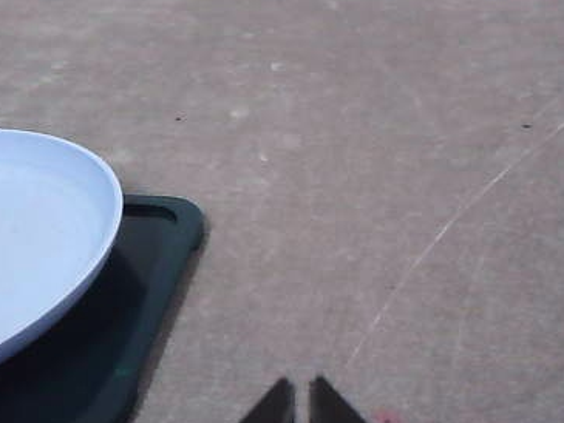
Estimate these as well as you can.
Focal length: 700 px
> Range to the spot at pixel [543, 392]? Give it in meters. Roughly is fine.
0.26 m
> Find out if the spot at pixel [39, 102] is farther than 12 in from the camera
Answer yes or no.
yes
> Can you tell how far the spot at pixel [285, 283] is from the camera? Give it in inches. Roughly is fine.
13 in
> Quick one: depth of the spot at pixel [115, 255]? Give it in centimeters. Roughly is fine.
34 cm
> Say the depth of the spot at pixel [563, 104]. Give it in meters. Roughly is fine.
0.48 m
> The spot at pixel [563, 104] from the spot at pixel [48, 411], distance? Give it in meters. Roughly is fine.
0.38 m
